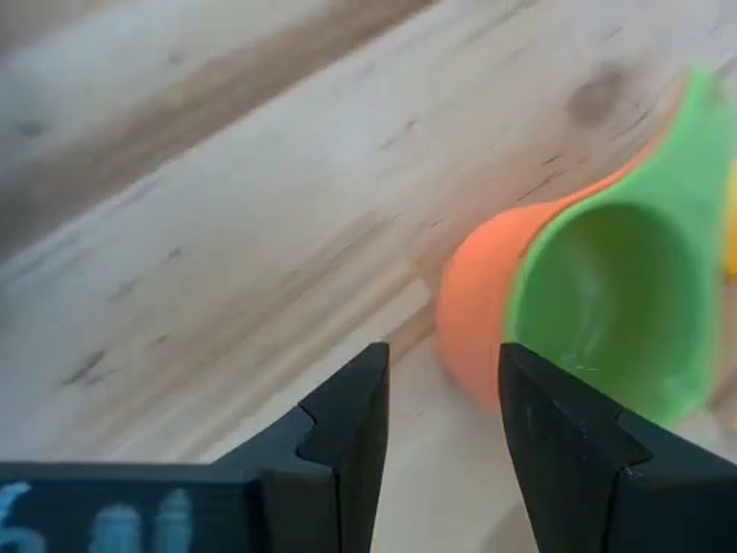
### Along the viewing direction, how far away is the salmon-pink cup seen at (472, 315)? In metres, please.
It's roughly 0.15 metres from the lens.

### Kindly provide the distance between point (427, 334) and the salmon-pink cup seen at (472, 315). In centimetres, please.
Estimated: 4 centimetres.

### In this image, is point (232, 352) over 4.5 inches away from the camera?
Yes

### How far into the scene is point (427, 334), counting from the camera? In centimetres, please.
I'd say 19 centimetres.

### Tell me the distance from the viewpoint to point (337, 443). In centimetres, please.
Approximately 6 centimetres.

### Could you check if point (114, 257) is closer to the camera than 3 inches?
No

